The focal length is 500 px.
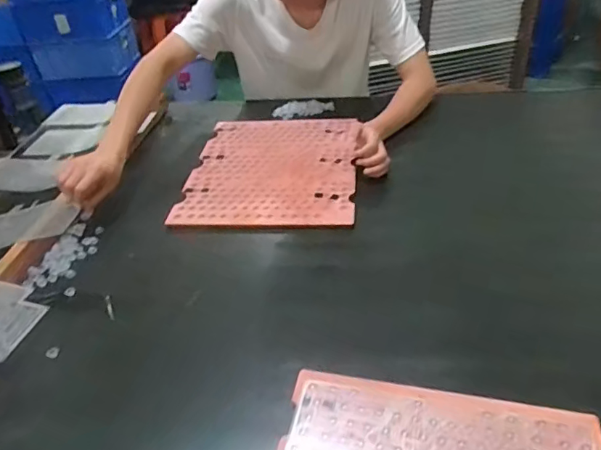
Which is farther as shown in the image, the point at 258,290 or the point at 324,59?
the point at 324,59

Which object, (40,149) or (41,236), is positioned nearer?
(41,236)

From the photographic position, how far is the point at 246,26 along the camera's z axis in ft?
3.550

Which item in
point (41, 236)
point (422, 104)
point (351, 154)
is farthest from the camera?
point (422, 104)

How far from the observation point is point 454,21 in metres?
2.135

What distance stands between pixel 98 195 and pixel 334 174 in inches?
16.24

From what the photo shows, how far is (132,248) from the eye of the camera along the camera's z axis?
80.4 centimetres

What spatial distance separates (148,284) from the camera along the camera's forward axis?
728mm

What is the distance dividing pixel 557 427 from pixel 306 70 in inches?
35.12

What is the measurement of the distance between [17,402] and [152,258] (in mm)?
261

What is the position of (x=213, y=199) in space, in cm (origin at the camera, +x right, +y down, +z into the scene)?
(-15.5, -4.4, 88.8)

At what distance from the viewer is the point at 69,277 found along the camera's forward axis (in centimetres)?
77.9

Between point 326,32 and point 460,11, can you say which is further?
point 460,11

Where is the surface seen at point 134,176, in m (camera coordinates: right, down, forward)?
(-0.339, -0.099, 1.025)

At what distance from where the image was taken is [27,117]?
146.0 cm

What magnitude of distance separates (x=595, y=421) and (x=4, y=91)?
142.2 cm

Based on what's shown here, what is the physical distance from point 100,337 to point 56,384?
0.075 meters

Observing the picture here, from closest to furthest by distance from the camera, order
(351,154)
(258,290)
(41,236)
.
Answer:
(258,290) → (41,236) → (351,154)

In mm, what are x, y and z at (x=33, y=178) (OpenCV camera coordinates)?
(-642, -111, 1203)

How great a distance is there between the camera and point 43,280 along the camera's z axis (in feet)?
2.525

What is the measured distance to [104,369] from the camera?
2.038ft

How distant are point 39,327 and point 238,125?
0.603 metres

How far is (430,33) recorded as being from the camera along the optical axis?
7.083ft
